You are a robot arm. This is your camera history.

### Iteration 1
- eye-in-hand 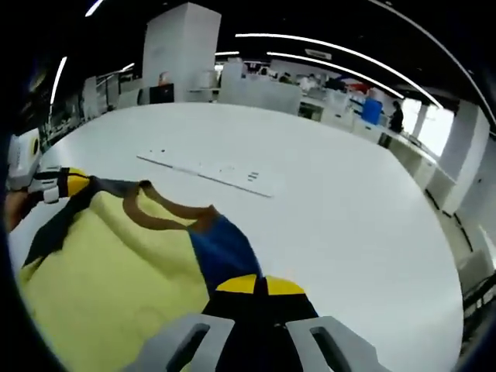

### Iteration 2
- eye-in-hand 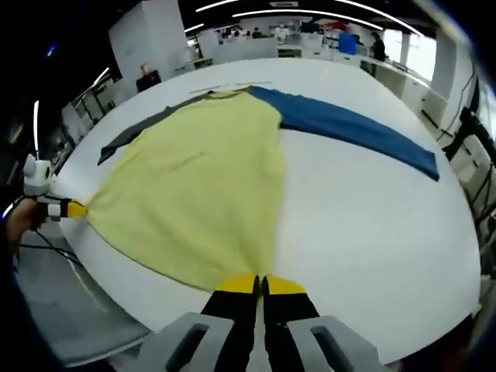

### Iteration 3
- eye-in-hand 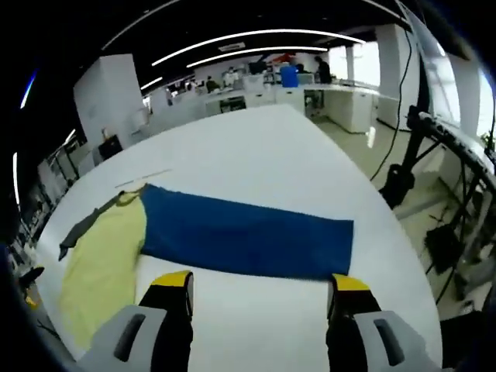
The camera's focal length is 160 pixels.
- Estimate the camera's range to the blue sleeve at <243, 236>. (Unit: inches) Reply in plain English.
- As far as I can tell, the blue sleeve at <243, 236> is 8.3 inches from the camera.
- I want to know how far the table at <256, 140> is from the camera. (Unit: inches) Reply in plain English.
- The camera sees the table at <256, 140> at a depth of 18.1 inches.
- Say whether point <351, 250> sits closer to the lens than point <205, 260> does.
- Yes.
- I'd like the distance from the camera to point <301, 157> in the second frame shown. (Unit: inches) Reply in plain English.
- Point <301, 157> in the second frame shown sits 7.5 inches from the camera.
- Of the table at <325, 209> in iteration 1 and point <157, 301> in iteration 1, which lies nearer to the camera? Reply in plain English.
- Of the table at <325, 209> in iteration 1 and point <157, 301> in iteration 1, the shallower in depth is point <157, 301> in iteration 1.
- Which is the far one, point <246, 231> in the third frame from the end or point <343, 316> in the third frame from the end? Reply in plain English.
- Between point <246, 231> in the third frame from the end and point <343, 316> in the third frame from the end, the object deeper in the scene is point <246, 231> in the third frame from the end.
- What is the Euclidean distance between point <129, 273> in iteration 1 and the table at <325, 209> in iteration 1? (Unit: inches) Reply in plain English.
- Measured in 3D, the distance from point <129, 273> in iteration 1 to the table at <325, 209> in iteration 1 is 9.3 inches.
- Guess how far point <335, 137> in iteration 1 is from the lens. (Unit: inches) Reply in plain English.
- The depth of point <335, 137> in iteration 1 is 19.6 inches.
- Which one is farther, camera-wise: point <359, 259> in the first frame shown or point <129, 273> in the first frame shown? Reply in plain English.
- Between point <359, 259> in the first frame shown and point <129, 273> in the first frame shown, the one lying at greater depth is point <359, 259> in the first frame shown.
